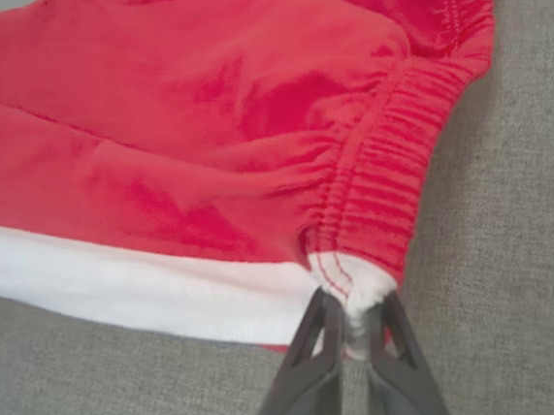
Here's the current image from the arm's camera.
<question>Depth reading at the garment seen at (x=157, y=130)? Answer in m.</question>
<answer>0.194m</answer>
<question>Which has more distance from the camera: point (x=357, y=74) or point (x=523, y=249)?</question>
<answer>point (x=357, y=74)</answer>
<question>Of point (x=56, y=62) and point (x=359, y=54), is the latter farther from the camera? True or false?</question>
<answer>false</answer>
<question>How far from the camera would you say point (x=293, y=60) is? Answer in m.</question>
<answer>0.169m</answer>
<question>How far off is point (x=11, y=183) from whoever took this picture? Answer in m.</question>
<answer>0.192m</answer>
